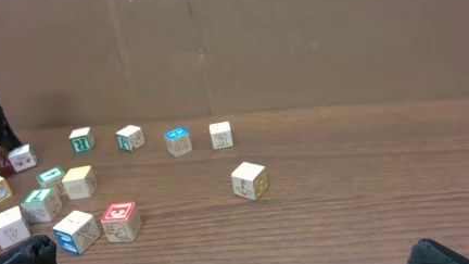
Someone sees this photo reflected in a mirror. Which half, right or left, should they look at to find the letter cube located at <76, 230>?
Right.

If you read the photo like a line of Hebrew text, does the green-bordered white cube located at <40, 204> come after or before the middle?
After.

